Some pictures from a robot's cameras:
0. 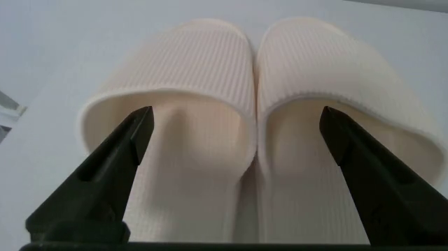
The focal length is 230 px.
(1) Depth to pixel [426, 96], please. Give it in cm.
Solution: 19.0 cm
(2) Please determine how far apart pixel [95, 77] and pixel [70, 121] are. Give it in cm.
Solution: 5.0 cm
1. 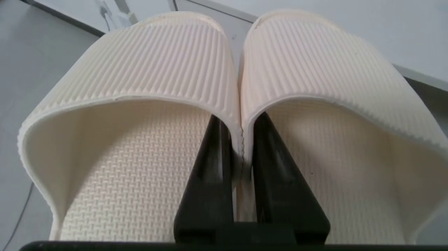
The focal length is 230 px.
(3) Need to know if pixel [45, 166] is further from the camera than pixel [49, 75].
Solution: no
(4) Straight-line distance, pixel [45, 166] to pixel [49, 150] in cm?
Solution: 1.3 cm
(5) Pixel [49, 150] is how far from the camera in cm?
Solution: 16.3 cm
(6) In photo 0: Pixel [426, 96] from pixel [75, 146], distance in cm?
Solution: 29.0 cm
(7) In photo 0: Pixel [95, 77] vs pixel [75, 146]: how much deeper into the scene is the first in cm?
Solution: 3.9 cm
